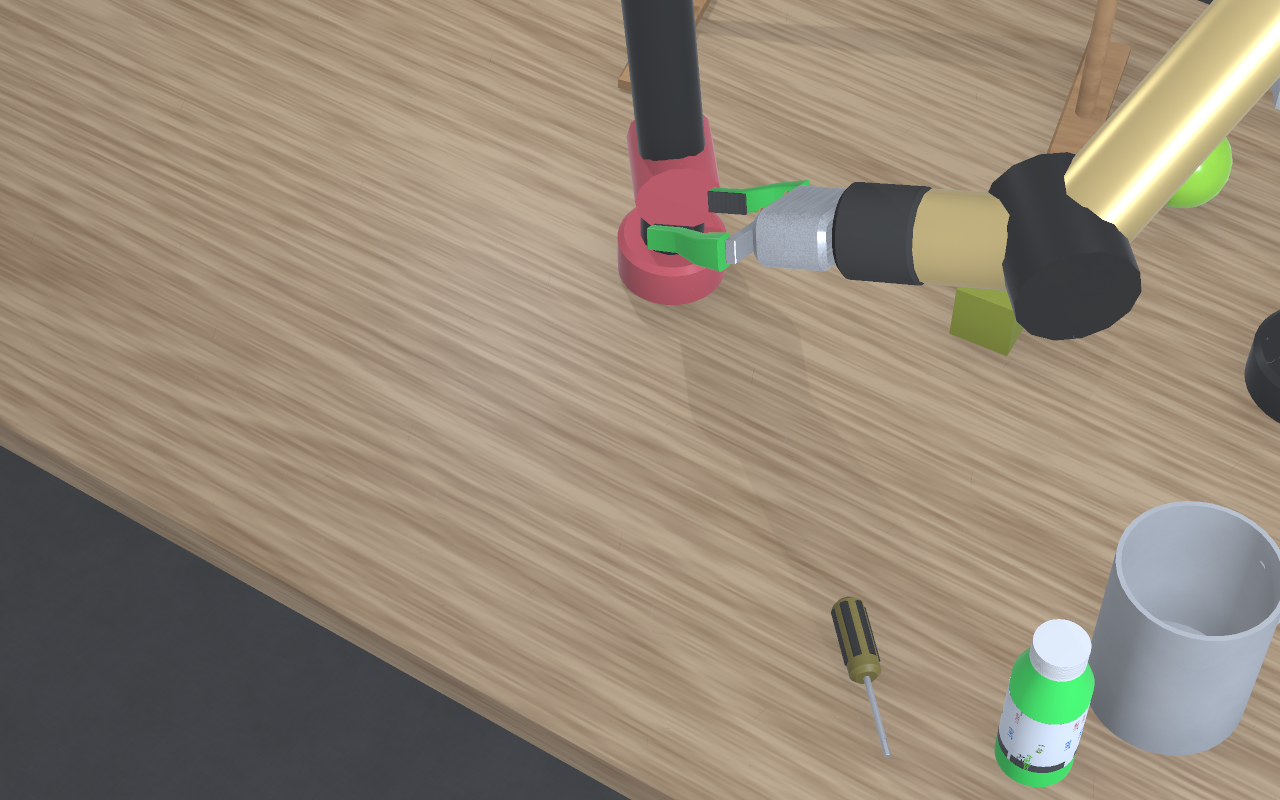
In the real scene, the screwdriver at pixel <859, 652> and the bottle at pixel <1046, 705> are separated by 0.4 feet, point to point.
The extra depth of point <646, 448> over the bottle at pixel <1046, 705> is 0.7 feet.
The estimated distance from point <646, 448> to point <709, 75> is 1.1 feet.
